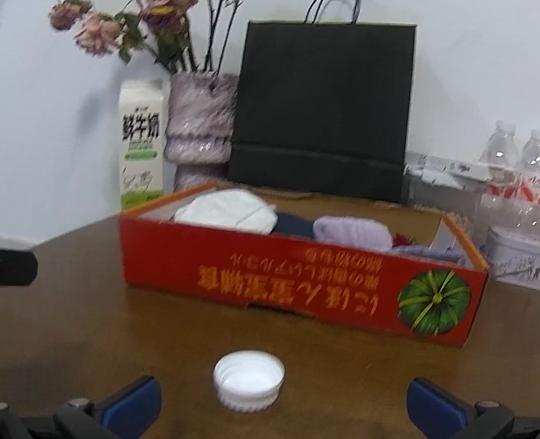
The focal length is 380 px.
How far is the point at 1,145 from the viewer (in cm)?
93.5

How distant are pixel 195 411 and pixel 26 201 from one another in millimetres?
1007

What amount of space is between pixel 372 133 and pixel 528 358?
343 millimetres

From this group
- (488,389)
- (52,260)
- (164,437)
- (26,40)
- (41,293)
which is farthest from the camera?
(26,40)

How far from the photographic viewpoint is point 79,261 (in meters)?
0.42

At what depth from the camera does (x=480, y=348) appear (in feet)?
0.91

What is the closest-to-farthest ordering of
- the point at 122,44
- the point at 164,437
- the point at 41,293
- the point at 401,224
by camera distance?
the point at 164,437
the point at 41,293
the point at 401,224
the point at 122,44

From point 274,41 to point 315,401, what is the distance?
1.617 ft

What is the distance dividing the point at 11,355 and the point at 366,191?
45.7 centimetres

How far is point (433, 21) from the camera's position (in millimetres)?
529

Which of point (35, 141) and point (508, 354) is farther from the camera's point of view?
point (35, 141)

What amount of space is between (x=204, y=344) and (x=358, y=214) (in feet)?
1.00

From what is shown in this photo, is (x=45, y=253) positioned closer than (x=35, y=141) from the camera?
Yes

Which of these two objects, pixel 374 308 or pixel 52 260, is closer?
pixel 374 308

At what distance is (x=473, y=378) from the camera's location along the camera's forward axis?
0.766 ft

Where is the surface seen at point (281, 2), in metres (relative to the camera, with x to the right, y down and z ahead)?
(0.016, -0.399, 0.606)

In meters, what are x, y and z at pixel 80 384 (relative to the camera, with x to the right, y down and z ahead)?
(-0.126, 0.101, 0.207)

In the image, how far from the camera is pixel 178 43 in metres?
0.55

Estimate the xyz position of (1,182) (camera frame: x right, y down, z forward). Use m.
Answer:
(-0.836, -0.158, 0.965)

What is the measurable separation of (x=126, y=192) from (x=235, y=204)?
0.28m

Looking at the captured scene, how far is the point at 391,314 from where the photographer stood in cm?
28.7

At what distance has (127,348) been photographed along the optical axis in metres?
0.25

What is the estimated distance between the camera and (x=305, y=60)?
51.4 centimetres
